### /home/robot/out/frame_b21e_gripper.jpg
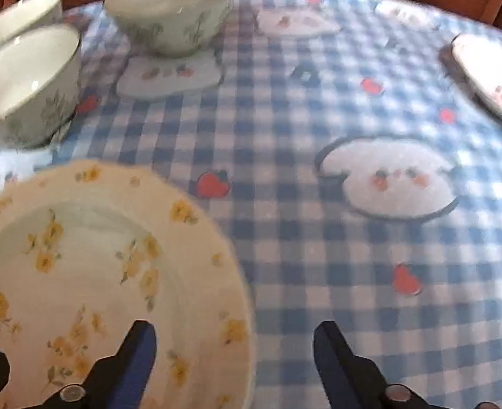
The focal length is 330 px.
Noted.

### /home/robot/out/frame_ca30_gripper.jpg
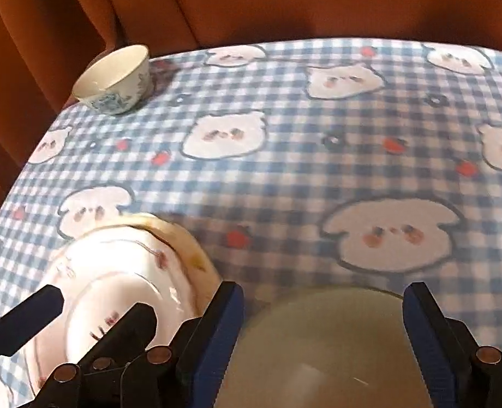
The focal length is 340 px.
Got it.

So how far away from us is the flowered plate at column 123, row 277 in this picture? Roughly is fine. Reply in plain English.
The flowered plate at column 123, row 277 lies at roughly 267 millimetres from the camera.
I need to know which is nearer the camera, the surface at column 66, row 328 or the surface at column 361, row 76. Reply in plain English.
Depth-wise, of the surface at column 66, row 328 and the surface at column 361, row 76, the nearer is the surface at column 66, row 328.
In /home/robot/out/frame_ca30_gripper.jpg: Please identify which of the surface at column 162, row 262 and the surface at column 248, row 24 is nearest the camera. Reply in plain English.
When the surface at column 162, row 262 and the surface at column 248, row 24 are compared by distance to the camera, the closer is the surface at column 162, row 262.
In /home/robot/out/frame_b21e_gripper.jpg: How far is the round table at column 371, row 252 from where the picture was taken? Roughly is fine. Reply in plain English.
The round table at column 371, row 252 is at a depth of 200 millimetres.
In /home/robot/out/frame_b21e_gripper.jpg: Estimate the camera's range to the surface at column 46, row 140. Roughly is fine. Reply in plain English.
As far as I can tell, the surface at column 46, row 140 is 248 millimetres from the camera.
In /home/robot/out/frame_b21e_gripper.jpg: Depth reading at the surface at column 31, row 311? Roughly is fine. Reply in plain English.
The z-distance from the camera to the surface at column 31, row 311 is 158 millimetres.
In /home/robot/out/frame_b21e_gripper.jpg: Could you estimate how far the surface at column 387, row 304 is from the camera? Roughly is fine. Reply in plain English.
The camera sees the surface at column 387, row 304 at a depth of 183 millimetres.
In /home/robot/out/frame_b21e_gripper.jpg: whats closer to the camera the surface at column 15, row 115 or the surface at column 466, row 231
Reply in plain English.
In the depth comparison of the surface at column 15, row 115 and the surface at column 466, row 231, the closer one is the surface at column 15, row 115.
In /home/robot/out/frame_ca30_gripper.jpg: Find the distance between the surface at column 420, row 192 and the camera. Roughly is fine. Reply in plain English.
Measured from the camera, the surface at column 420, row 192 is 279 millimetres away.
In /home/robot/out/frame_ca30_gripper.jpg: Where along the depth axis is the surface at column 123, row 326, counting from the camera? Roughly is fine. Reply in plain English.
The distance between the lens and the surface at column 123, row 326 is 132 millimetres.
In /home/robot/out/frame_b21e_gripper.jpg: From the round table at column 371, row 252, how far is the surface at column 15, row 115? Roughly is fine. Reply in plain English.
The round table at column 371, row 252 and the surface at column 15, row 115 are 249 millimetres apart.
